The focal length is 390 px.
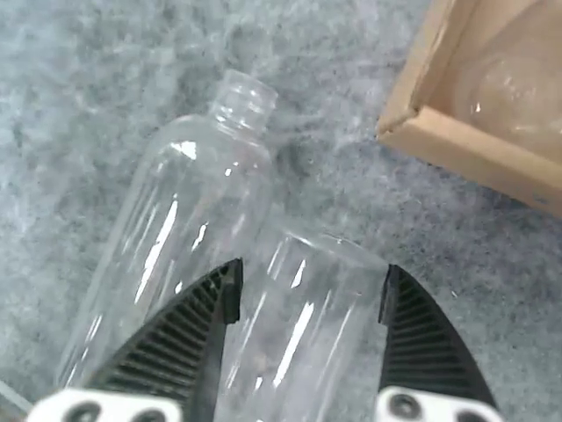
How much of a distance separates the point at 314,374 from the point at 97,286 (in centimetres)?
9.1

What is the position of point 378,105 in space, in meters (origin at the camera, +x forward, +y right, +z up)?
(0.144, 0.032, 0.039)

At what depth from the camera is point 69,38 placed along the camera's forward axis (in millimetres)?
152

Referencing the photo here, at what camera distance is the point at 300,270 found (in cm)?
15.0

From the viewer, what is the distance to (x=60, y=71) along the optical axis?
15.3cm

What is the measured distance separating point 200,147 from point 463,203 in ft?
0.32

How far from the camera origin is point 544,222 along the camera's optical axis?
0.466 ft

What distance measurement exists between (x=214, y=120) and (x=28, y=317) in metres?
0.11

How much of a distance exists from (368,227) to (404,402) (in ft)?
0.26

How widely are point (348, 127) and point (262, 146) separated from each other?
0.03 m

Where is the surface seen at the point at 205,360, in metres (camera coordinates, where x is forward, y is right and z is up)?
(0.093, -0.020, -0.035)

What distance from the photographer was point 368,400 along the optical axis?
0.15m

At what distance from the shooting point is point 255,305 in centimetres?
15.2

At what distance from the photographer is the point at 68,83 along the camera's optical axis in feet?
0.50

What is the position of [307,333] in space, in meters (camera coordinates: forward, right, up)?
(0.151, 0.007, -0.046)

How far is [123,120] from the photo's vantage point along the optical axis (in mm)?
152

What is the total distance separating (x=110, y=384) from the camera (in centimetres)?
8.0

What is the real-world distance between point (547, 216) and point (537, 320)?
0.04 meters
